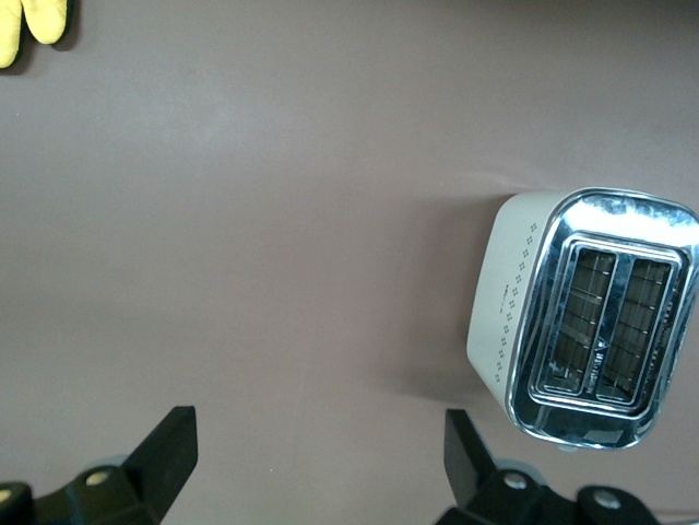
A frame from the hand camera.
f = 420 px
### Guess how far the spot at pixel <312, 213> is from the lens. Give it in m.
Around 0.555 metres

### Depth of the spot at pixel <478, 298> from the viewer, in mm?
Around 538 millimetres

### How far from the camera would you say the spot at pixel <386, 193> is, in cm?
Around 55.0 centimetres

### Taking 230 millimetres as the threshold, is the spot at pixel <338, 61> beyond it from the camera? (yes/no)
Yes

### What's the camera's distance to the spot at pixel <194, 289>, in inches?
Around 22.5 inches

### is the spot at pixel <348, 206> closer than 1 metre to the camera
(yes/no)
Yes

